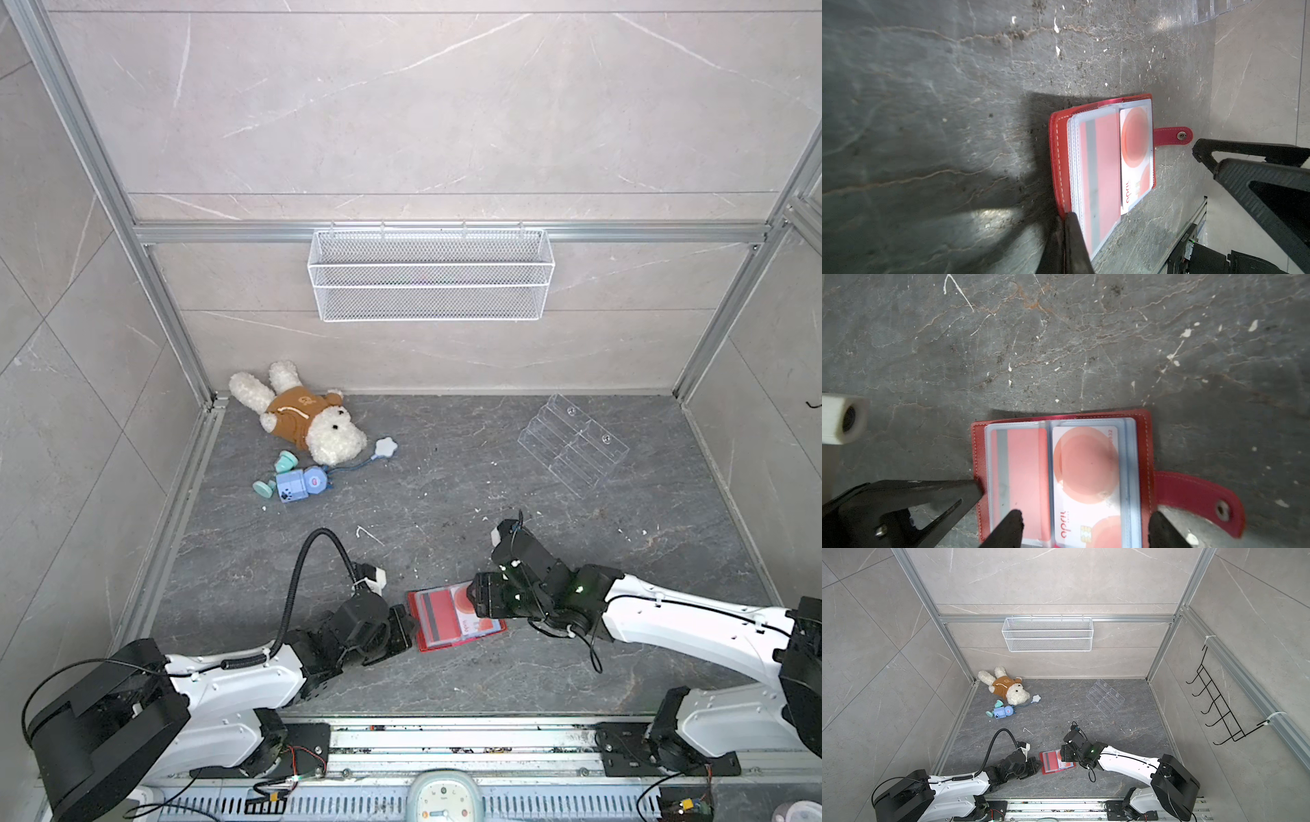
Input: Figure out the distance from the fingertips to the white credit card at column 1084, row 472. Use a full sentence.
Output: Measured from the fingertips, the white credit card at column 1084, row 472 is 46 millimeters away.
